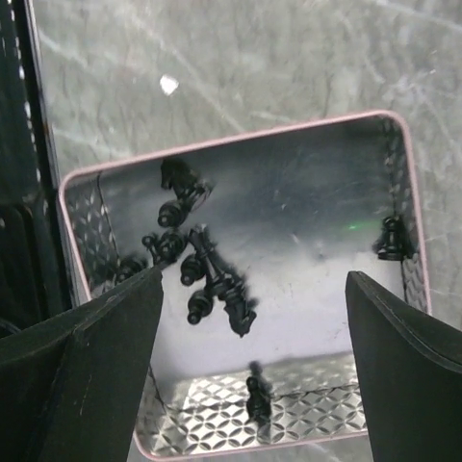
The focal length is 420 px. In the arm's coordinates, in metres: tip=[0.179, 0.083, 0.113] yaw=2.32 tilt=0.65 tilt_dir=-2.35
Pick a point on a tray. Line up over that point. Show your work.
Tray: pixel (237, 140)
Where the gripper would land: (264, 221)
Offset right in the picture ≈ -0.014 m
Offset up in the picture ≈ 0.048 m
Picture right, in the arm's axes = (cos(yaw), sin(yaw)) = (cos(2.32), sin(2.32)) = (-0.681, 0.732)
Picture up, in the arm's axes = (-sin(yaw), cos(yaw)) = (-0.732, -0.681)
Move = offset right * picture right + offset up * picture up = -0.014 * (-0.681, 0.732) + 0.048 * (-0.732, -0.681) = (-0.026, -0.043) m
Goal = tip + move = (0.179, 0.083) + (-0.026, -0.043) = (0.153, 0.040) m
Length of the move = sqrt((-0.026)^2 + (-0.043)^2) = 0.050 m
Lined up before moving (within 0.02 m)? 0.050 >= 0.02, so no
